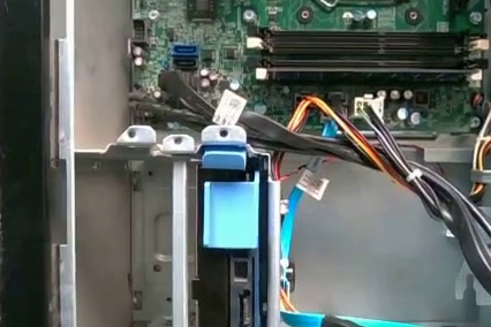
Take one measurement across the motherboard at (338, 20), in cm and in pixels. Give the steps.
Real size ≈ 24.0 cm
Endpoints: (133, 20), (483, 20)
Size in the image = 483 - 133 = 350 px
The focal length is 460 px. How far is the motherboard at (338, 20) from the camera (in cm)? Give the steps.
Distance from the camera = focal length · real size / size in the image = 460 · 24.0 / 350 = 31.5 cm
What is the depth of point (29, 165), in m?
0.160
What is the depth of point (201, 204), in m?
0.180
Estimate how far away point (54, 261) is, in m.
0.167
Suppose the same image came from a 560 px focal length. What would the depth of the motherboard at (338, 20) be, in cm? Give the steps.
Distance from the camera = focal length · real size / size in the image = 560 · 24.0 / 350 = 38.4 cm
